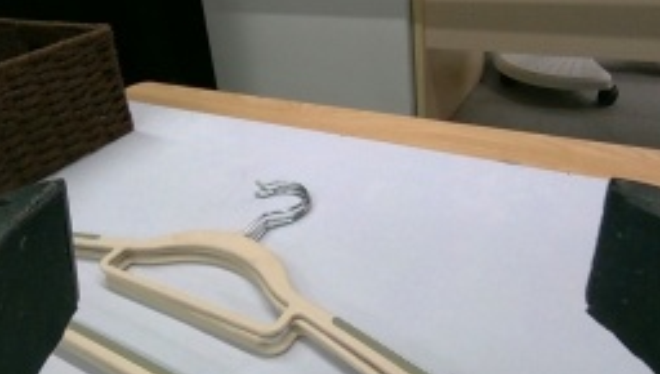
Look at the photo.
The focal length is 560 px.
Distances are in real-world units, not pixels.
d(the point at <431, 194>, the point at <50, 132>): 36 centimeters
Euclidean distance the point at <199, 318> to the point at <565, 297>: 22 centimeters
range the point at <547, 78> to the point at <537, 220>: 158 centimeters
deeper of the point at <199, 318> and the point at <547, 78>: the point at <547, 78>
